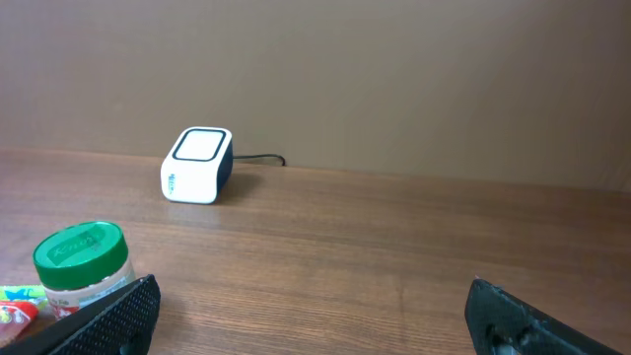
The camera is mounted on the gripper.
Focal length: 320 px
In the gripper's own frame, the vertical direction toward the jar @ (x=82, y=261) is down.
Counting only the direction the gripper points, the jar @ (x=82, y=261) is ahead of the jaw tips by 5 in.
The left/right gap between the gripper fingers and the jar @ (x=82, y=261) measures 7 in to the left.
